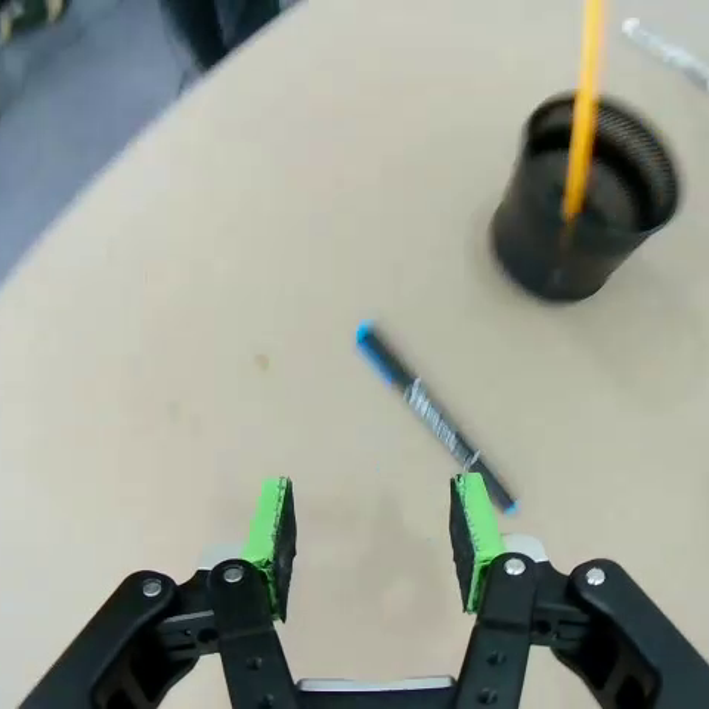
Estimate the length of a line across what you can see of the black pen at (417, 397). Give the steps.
Actual size ≈ 13.6 cm
Edges: (357, 326), (513, 512)
Size in pixels = sqrt((513 - 357)^2 + (512 - 326)^2) = 243 px
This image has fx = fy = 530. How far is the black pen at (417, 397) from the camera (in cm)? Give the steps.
Distance = focal length * actual size / size in pixels = 530 * 13.6 / 243 = 29.7 cm
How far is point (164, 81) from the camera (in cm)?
145.8
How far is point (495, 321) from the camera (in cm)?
30.3
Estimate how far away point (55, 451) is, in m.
0.303
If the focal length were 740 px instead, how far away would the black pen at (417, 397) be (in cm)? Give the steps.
Distance = focal length * actual size / size in pixels = 740 * 13.6 / 243 = 41.4 cm
